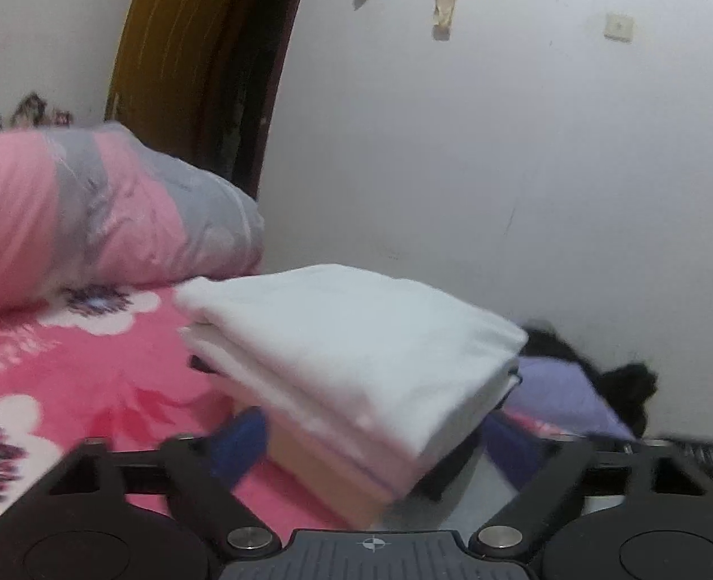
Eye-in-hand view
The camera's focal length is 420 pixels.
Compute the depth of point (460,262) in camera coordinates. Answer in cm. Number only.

130.7

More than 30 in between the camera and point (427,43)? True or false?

true

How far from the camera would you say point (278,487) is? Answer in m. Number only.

0.372

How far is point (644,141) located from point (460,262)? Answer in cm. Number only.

68.0

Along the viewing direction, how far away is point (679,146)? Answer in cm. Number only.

83.4

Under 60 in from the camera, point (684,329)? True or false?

true

